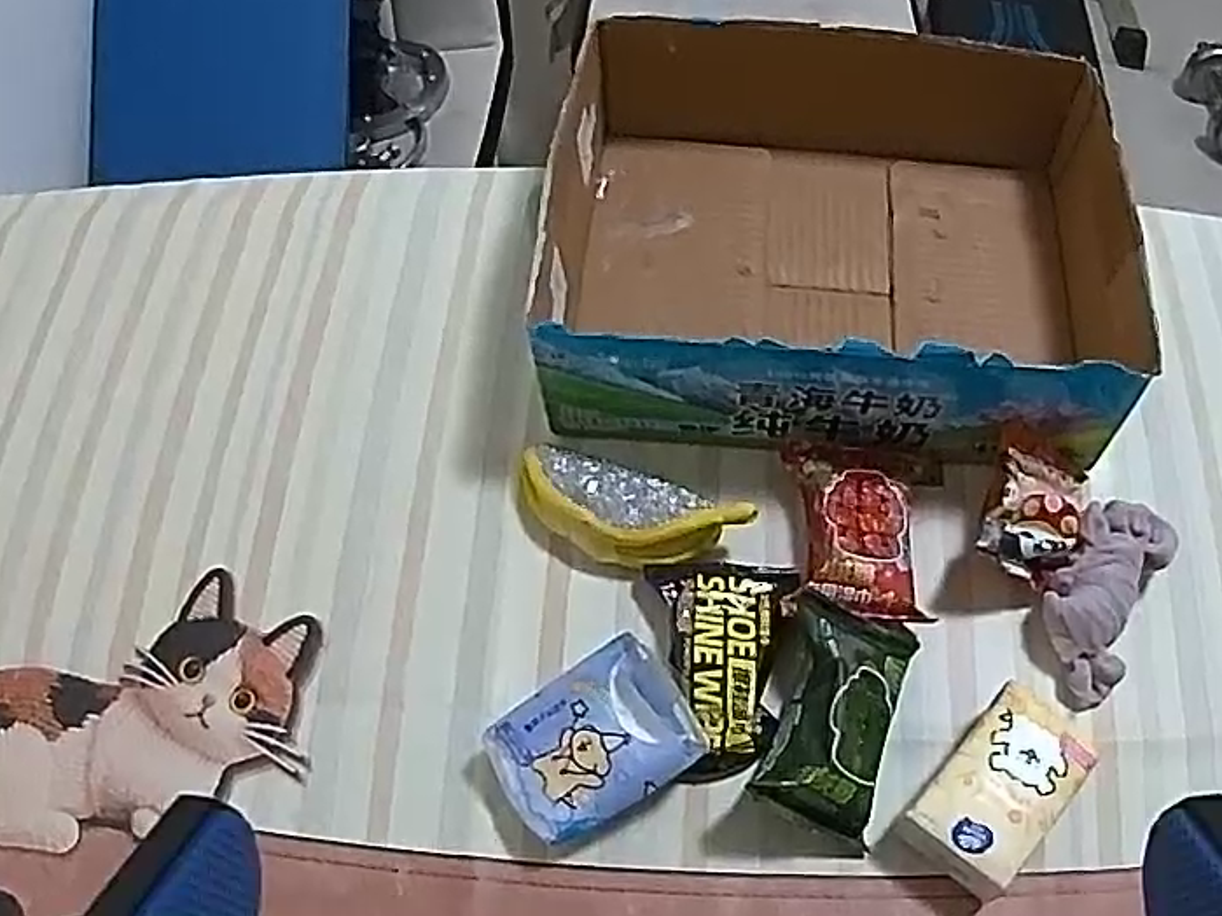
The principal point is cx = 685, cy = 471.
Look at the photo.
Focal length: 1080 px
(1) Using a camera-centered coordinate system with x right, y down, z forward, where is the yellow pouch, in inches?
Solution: (-1.7, 0.4, 22.7)
